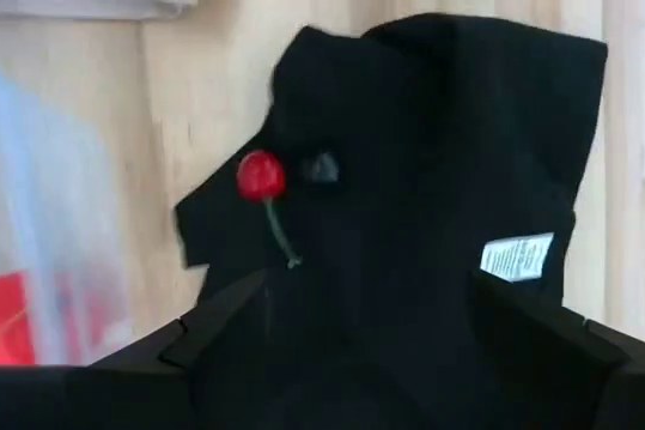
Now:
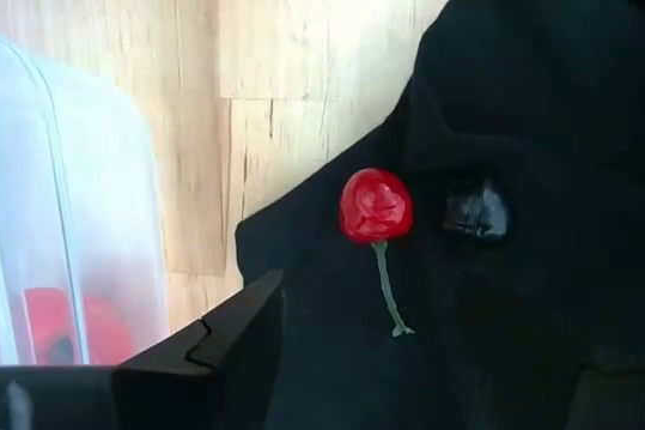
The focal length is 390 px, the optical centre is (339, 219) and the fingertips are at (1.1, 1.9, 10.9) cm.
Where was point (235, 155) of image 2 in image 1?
[167, 161]
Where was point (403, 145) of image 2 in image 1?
[274, 136]
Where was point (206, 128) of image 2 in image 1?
[145, 143]
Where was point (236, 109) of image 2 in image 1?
[165, 130]
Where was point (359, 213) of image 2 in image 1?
[251, 181]
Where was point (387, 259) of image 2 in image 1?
[273, 208]
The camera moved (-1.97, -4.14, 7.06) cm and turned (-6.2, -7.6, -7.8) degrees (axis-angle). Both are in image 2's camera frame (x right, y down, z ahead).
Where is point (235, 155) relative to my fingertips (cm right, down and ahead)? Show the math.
In image 1: (167, 161)
Lens distortion: small
Corrected for the turn = (167, 161) rotated by (6.2, 7.6, 7.8) degrees = (234, 102)
Disparity in y = 102 − 155 = -53 px
Pixels from centre = 102 − 219 = -117 px
Depth = (focal length × move down − pixels from centre × move ahead) ÷ disparity = (390 × (-4.14) − (-117) × 7.06) ÷ (-53) = (-1614.6 − (-826.02)) ÷ (-53) = -788.58 ÷ (-53) = 14.9 cm
Right of the camera = (x − centre x) × depth ÷ focal length = (235 − 339) × 14.9 ÷ 390 = -4.0 cm
Down from the camera = (y − centre y) × depth ÷ focal length = (155 − 219) × 14.9 ÷ 390 = -2.4 cm
From the fingertips = (right, down, depth) − fingertips = (-4.0, -2.4, 14.9) − (1.1, 1.9, 10.9) = (-5.1, -4.3, 4.0) cm
Between the fingers? no
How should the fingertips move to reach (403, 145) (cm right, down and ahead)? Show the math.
In image 1: (274, 136)
Lens distortion: small
Corrected for the turn = (274, 136) rotated by (6.2, 7.6, 7.8) degrees = (340, 87)
Disparity in x = 340 − 403 = -63 px
Pixels from centre = 340 − 339 = 1 px
Depth = (focal length × move right − pixels from centre × move ahead) ÷ disparity = (390 × (-1.97) − 1 × 7.06) ÷ (-63) = (-768.3 − 7.06) ÷ (-63) = -775.36 ÷ (-63) = 12.3 cm
Right of the camera = (x − centre x) × depth ÷ focal length = (403 − 339) × 12.3 ÷ 390 = 2.0 cm
Down from the camera = (y − centre y) × depth ÷ focal length = (145 − 219) × 12.3 ÷ 390 = -2.3 cm
From the fingertips = (right, down, depth) − fingertips = (2.0, -2.3, 12.3) − (1.1, 1.9, 10.9) = (0.9, -4.2, 1.4) cm
Between the fingers? no
